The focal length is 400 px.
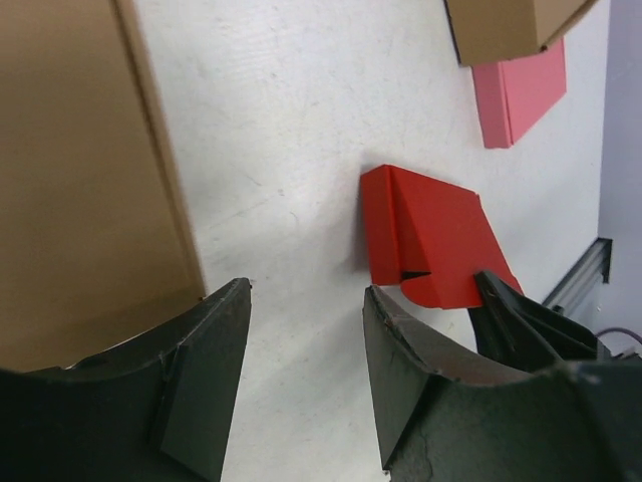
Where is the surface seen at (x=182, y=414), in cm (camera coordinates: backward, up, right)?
(-8.0, -3.5, -2.8)

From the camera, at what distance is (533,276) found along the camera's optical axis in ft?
1.69

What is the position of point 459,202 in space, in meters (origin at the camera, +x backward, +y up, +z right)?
(-0.312, 0.034, 0.112)

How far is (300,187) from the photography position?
252mm

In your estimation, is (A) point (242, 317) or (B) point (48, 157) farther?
(A) point (242, 317)

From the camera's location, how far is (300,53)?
0.767ft

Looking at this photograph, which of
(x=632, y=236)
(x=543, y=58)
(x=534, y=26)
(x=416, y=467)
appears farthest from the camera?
(x=632, y=236)

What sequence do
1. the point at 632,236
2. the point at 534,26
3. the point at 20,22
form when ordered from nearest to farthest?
the point at 20,22, the point at 534,26, the point at 632,236

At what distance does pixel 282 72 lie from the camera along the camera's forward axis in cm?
22.8

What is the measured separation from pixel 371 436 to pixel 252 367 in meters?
0.16

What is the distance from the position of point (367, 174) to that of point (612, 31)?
564 mm

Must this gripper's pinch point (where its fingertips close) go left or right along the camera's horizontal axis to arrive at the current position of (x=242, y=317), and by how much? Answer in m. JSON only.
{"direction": "left", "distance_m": 0.022}

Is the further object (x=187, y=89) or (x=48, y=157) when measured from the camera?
(x=187, y=89)

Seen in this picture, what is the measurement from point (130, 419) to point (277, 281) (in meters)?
0.19

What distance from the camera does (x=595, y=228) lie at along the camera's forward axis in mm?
645

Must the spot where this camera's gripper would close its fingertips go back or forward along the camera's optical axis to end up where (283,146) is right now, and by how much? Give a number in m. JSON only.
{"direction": "forward", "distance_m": 0.088}

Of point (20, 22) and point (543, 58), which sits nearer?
point (20, 22)

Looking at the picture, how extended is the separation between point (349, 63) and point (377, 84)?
0.03 m

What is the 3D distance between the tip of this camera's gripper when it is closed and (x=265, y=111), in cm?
12.4

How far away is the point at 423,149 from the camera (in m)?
0.32

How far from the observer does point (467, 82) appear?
345 mm

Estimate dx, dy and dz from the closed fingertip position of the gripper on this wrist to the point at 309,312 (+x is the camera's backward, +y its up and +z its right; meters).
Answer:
(-0.126, -0.030, -0.002)

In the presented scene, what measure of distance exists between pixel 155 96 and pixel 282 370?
196mm

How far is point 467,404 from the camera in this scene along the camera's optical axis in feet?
0.15

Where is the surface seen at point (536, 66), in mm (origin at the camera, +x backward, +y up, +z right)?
(-364, 167, 203)

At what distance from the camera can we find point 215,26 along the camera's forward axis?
19.9cm

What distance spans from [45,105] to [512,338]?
0.25m
